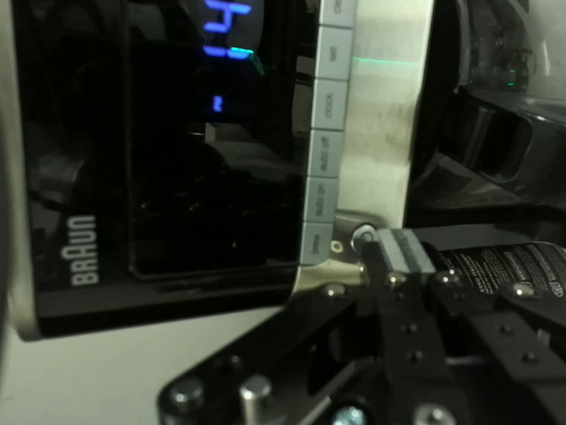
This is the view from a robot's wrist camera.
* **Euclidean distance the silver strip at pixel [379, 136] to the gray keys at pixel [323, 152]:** 23 mm
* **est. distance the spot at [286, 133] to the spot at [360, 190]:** 37 mm
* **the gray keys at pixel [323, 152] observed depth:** 152 mm
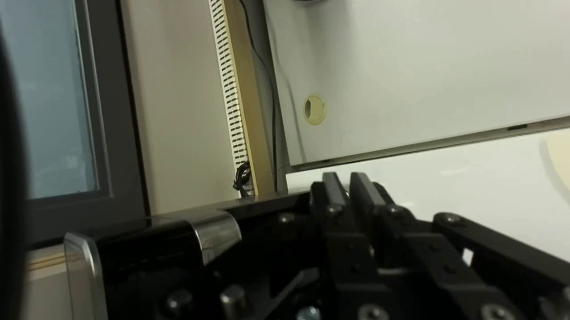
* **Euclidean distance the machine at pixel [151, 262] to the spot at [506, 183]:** 361 mm
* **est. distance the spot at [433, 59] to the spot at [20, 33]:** 697 mm
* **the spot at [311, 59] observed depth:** 756 mm
